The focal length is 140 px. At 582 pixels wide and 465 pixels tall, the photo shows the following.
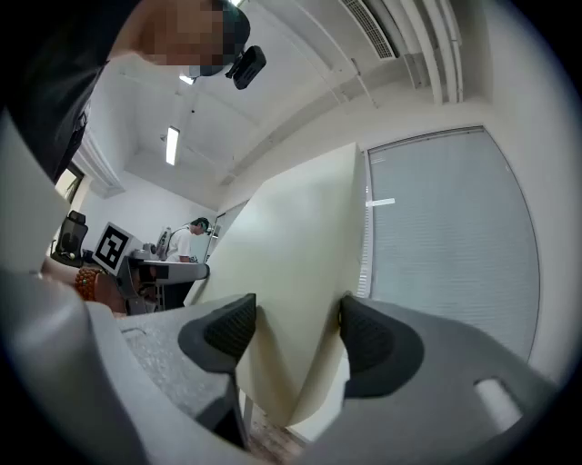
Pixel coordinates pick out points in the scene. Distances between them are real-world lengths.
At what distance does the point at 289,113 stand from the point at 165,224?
4.136 metres

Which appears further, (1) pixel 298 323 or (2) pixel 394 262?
(2) pixel 394 262

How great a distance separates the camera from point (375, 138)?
3.706 feet

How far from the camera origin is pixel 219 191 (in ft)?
14.581

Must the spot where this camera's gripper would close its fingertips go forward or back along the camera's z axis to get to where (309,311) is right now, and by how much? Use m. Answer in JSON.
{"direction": "back", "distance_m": 0.022}

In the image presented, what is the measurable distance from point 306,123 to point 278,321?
292.8 centimetres

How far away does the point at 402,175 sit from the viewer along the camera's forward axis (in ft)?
2.816

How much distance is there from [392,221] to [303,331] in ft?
3.347

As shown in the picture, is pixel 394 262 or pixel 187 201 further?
pixel 187 201

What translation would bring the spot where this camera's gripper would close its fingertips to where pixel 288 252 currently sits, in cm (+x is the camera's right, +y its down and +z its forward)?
(0.5, -3.2, 1.2)

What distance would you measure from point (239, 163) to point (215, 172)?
1.206m

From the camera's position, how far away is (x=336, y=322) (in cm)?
8.2

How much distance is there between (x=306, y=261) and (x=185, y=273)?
0.177 meters

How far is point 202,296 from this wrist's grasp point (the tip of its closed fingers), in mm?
118

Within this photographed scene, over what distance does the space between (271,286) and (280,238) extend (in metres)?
0.045

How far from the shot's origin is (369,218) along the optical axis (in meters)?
0.932

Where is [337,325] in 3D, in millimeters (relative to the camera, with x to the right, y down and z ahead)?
(33, 69, 83)

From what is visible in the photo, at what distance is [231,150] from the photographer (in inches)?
116.63

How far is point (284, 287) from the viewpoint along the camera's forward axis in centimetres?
10.4

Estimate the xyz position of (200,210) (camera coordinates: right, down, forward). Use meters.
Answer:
(-2.884, -0.584, 3.887)

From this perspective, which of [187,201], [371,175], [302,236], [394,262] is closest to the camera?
[302,236]

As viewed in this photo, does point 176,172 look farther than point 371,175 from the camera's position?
Yes

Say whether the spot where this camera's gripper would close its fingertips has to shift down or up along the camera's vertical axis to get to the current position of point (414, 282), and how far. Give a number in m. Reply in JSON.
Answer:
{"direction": "down", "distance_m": 0.260}

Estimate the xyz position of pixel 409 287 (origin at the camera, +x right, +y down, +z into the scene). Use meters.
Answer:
(0.683, 0.341, 0.613)

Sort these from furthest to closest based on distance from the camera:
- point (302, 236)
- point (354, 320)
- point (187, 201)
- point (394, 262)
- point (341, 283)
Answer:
point (187, 201), point (394, 262), point (302, 236), point (341, 283), point (354, 320)

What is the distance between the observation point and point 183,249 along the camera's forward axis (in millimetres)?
1406

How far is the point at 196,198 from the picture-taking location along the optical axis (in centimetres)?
386.6
